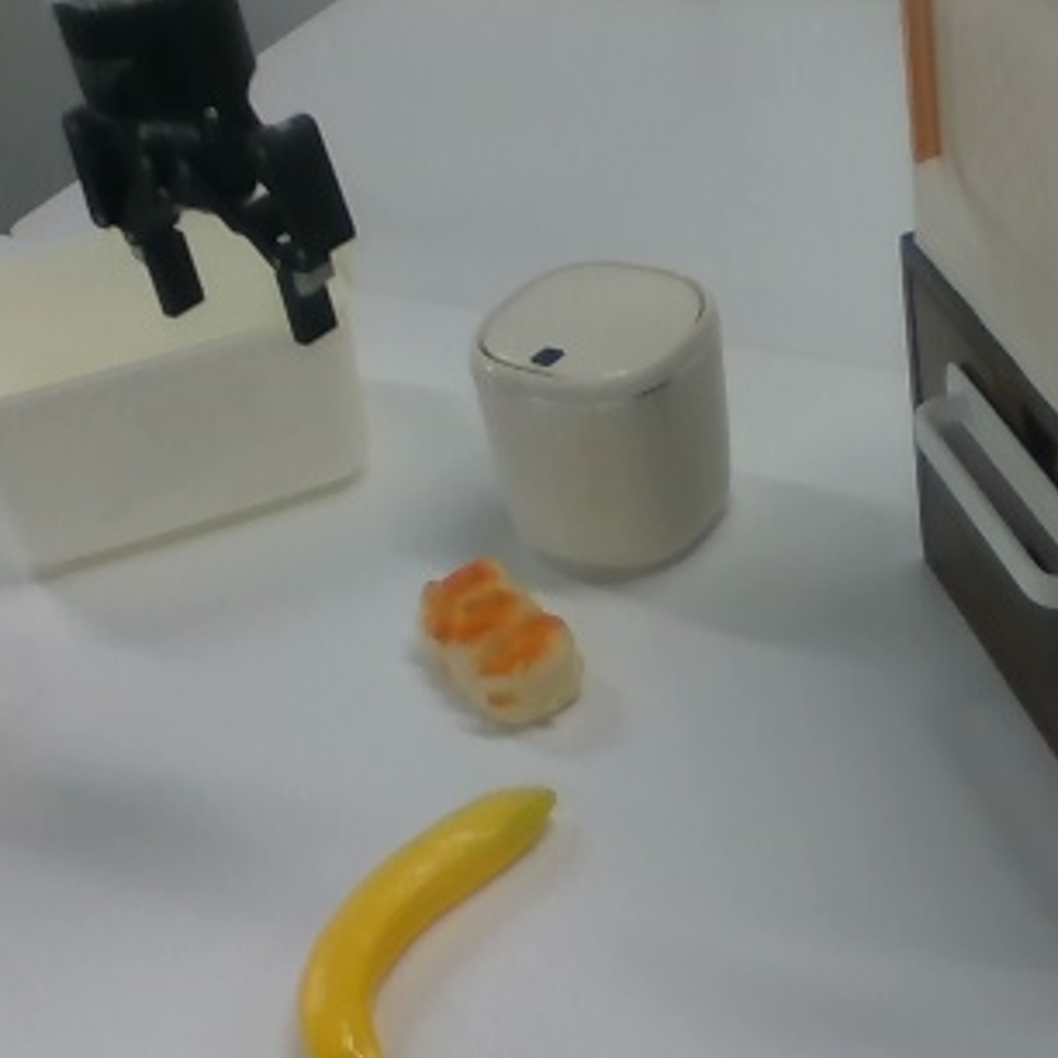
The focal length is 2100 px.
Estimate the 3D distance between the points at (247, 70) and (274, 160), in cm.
5.2
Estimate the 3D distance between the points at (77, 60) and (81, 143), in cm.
7.9
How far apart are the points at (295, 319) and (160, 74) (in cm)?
12.2
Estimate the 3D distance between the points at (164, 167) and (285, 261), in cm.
7.4
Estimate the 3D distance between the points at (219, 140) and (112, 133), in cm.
8.3
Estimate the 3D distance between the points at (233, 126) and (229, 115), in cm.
0.5
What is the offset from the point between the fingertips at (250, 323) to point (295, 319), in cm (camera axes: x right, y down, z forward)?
2.8, 0.1, -4.3
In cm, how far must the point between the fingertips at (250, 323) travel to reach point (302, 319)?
5.1
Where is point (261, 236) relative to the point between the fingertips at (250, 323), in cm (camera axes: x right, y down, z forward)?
1.6, -3.4, -6.1
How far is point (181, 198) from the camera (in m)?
0.926
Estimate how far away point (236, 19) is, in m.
0.887
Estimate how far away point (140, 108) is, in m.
0.873
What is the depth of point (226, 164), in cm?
89.3
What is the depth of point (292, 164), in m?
0.876
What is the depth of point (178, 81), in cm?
86.9
